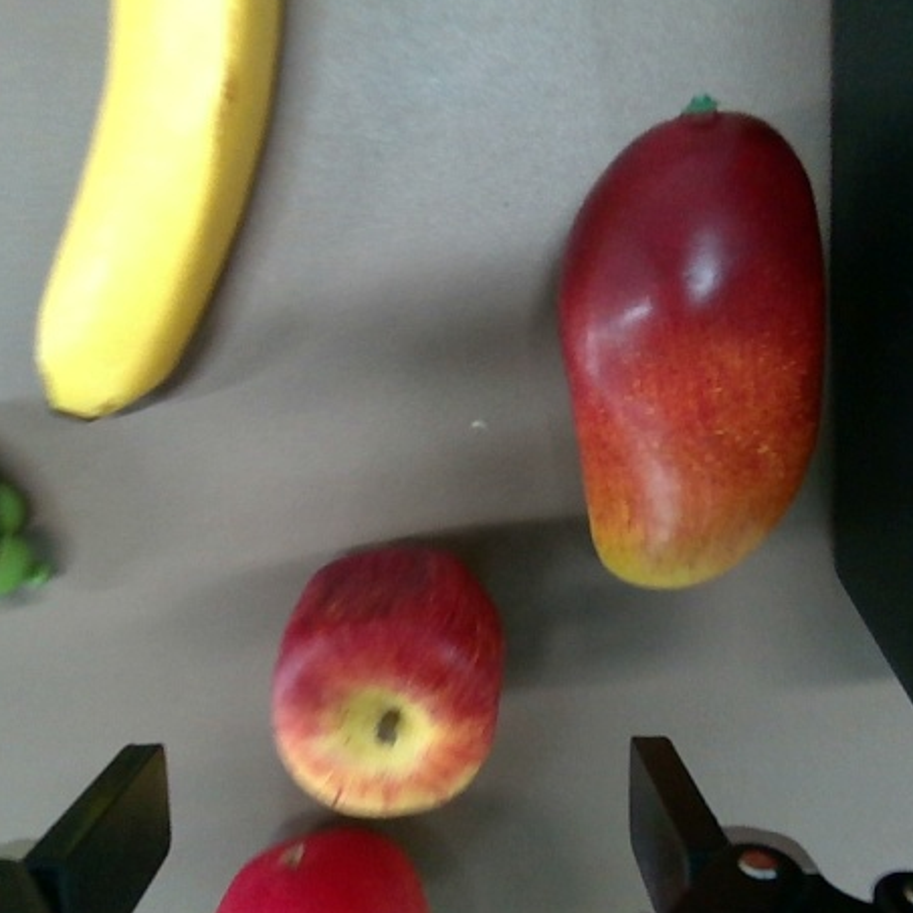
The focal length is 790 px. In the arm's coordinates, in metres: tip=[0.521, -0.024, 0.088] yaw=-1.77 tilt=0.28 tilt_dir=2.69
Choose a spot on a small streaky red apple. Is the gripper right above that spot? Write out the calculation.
Small streaky red apple: pixel (390, 677)
Where the gripper would land: (422, 649)
Error right in the image ≈ -0.008 m
Error up in the image ≈ -0.007 m
Image right, in the arm's axes = (cos(yaw), sin(yaw)) = (cos(-1.77), sin(-1.77)) = (-0.198, -0.980)
Image up, in the arm's axes = (-sin(yaw), cos(yaw)) = (0.980, -0.198)
Move = error right · image right + error up · image up = -0.008 · (-0.198, -0.980) + (-0.007) · (0.980, -0.198) = (-0.005, 0.009) m
Target = tip + move = (0.521, -0.024) + (-0.005, 0.009) = (0.516, -0.015) m
Length of the move = √((-0.005)² + 0.009²) = 0.010 m
Lined up (within 0.02 m)? 0.010 < 0.02, so yes
